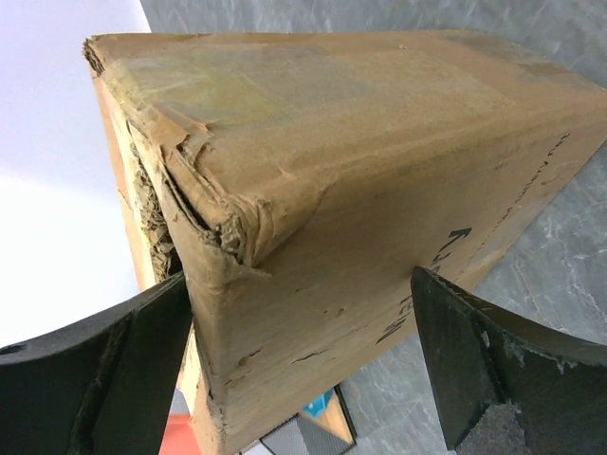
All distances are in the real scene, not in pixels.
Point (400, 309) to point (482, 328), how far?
approx. 9.5 cm
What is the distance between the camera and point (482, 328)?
approx. 9.0 cm
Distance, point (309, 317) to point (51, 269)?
approx. 63.6 cm
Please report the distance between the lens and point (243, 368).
approx. 11.6 cm
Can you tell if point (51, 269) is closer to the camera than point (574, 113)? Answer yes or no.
no
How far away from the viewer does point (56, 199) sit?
approx. 61.8 cm
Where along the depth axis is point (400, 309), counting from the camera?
approx. 18.3 cm
